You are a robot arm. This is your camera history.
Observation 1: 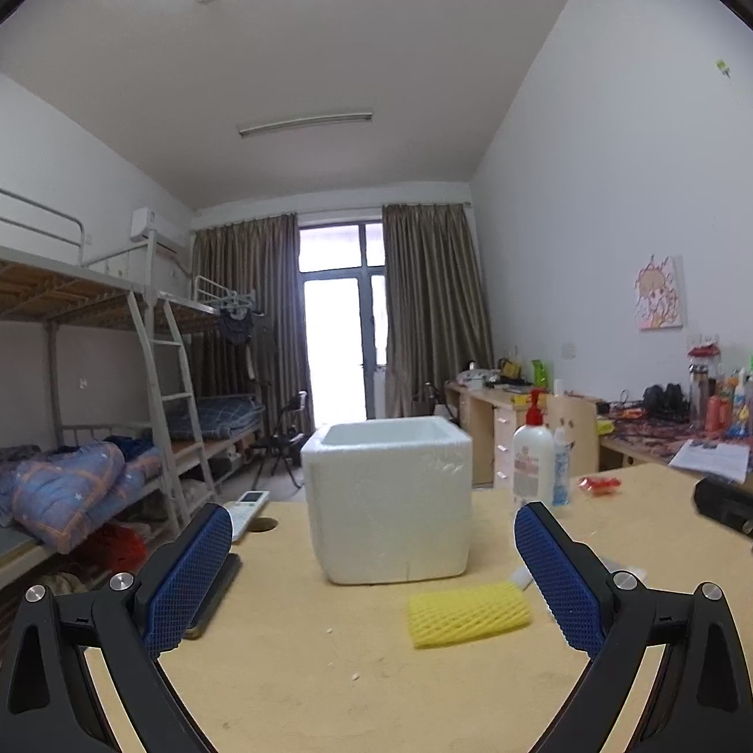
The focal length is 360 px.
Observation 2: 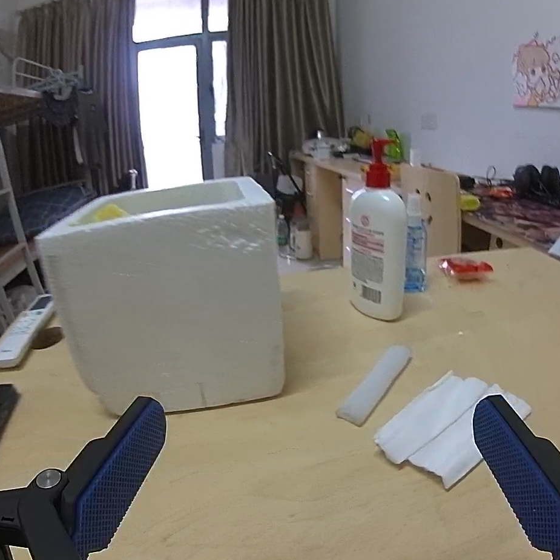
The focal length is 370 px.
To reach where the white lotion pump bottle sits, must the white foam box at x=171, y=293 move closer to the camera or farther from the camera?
Farther.
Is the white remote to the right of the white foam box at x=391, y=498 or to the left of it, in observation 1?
Left.
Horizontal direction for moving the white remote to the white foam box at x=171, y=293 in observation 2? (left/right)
Right.
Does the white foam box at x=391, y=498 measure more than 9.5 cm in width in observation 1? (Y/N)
Y.
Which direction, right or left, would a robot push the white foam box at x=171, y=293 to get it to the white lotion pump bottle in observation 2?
Right.
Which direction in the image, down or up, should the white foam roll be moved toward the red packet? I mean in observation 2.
Up.
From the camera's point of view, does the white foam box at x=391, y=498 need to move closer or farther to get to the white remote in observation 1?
Farther.
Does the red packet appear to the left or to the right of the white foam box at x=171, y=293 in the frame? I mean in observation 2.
Right.
